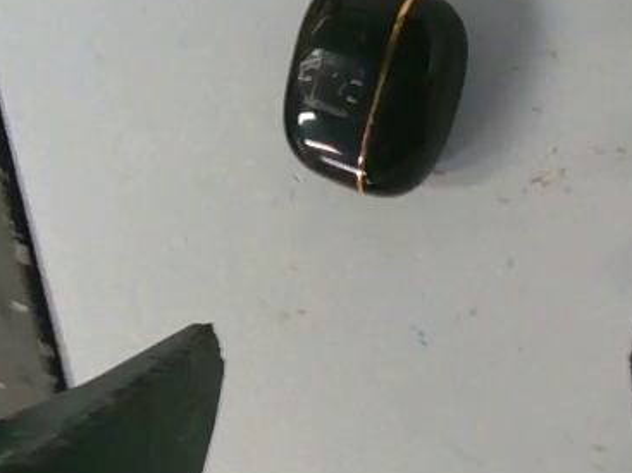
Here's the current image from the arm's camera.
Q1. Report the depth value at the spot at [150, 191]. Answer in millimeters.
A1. 252 mm.

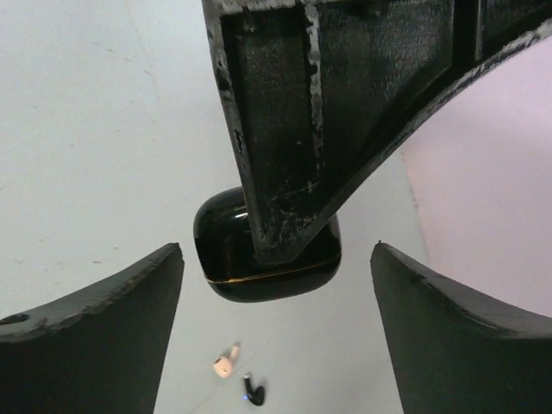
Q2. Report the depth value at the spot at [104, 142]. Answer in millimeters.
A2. 307 mm.

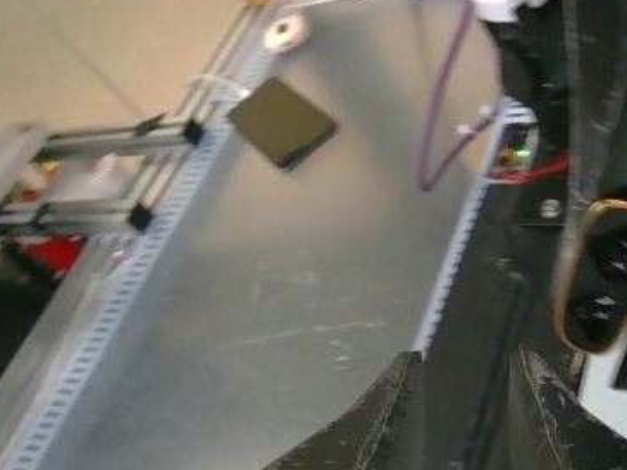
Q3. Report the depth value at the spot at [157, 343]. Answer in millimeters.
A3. 711 mm.

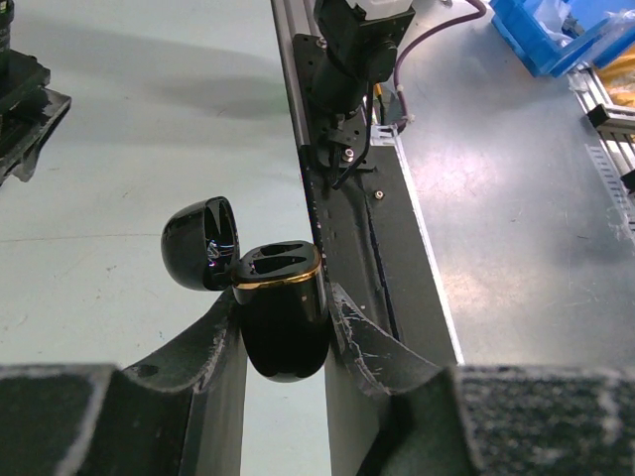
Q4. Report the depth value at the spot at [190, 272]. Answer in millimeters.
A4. 101 mm.

